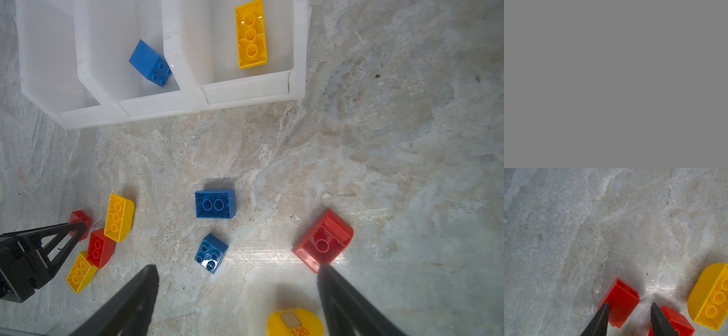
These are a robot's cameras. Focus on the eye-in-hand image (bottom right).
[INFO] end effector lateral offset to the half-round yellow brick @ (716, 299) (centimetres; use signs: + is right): 9.3
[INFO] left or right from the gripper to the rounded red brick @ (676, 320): right
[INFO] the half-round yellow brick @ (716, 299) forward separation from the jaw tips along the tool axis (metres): 0.007
